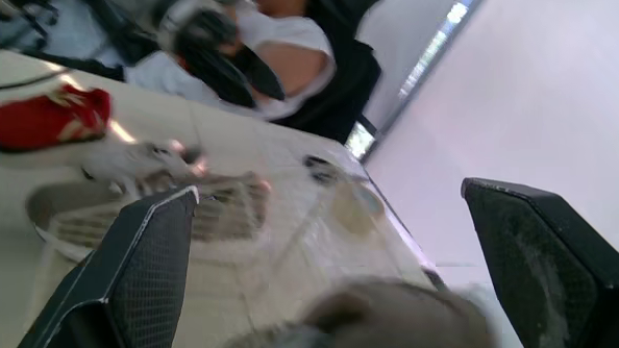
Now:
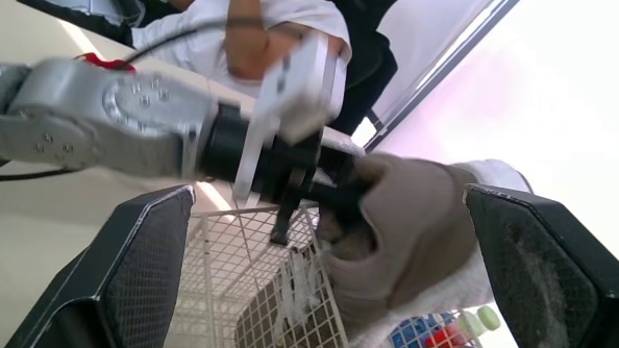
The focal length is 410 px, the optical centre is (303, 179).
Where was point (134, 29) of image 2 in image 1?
[127, 68]
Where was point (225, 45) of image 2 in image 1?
hidden
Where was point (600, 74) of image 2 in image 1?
[578, 48]
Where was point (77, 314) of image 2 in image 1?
on the gripper
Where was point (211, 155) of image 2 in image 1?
moved
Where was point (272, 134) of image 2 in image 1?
moved
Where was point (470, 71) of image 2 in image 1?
[453, 65]
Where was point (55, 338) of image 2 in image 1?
on the gripper
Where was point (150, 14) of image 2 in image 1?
[142, 53]
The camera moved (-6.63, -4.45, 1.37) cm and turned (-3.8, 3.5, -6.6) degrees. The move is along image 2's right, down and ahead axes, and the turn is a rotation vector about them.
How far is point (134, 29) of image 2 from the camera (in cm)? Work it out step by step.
Same point in image 1: (127, 68)
Lens distortion: small
Corrected for the turn = (127, 68) rotated by (3.8, -3.5, 6.6) degrees = (109, 12)
Parallax in x = 109 - 134 = -25 px
Pixels from centre = 109 - 303 = -194 px
Depth = (focal length * move right - pixels from centre * move ahead) / parallax = (410 * (-6.63) - (-194) * 1.37) / (-25) = (-2718.3 - (-265.78)) / (-25) = -2452.52 / (-25) = 98.1 cm
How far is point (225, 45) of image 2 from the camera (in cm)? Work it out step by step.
Same point in image 1: hidden, so can't triangulate
Estimated depth ~ 91.8 cm
